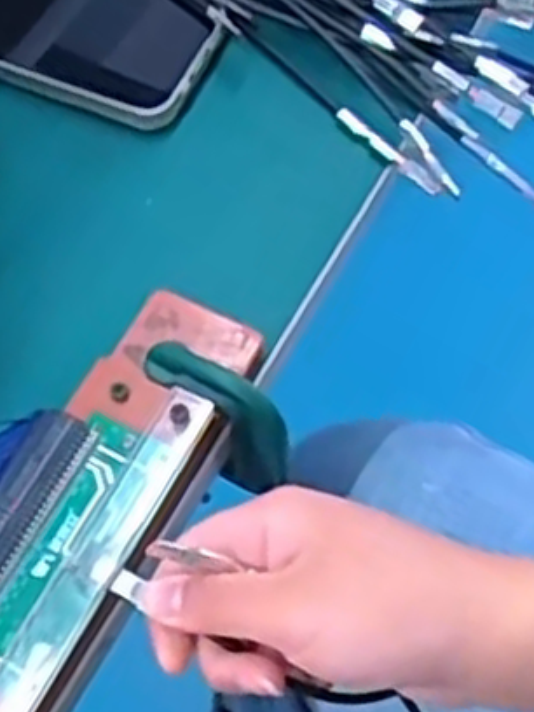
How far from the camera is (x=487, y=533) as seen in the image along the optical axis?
533 millimetres

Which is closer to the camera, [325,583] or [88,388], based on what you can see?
[325,583]

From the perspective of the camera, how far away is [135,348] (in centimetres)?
43.9

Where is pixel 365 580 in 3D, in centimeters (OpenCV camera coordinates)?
(3.0, 6.8, 35.6)

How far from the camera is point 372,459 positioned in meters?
0.548

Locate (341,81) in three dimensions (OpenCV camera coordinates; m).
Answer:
(0.032, -0.118, 0.499)

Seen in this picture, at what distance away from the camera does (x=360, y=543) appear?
37.0 cm

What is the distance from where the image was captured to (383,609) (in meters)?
0.351

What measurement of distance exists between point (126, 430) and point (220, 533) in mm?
56

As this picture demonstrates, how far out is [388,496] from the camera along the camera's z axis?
0.539m

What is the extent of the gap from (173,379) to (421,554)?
11.3cm

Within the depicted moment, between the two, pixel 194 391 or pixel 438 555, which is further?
pixel 194 391

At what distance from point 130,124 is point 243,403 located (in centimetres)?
15.5

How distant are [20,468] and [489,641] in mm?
168

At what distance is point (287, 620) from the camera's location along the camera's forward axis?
1.161 feet

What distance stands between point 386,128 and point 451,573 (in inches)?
8.07

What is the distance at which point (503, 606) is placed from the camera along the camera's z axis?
35.4 cm

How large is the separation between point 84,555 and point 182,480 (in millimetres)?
46

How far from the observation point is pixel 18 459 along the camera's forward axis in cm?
40.6

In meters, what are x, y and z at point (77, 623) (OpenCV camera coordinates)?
(-0.063, 0.088, 0.384)

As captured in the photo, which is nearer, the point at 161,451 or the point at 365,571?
the point at 365,571
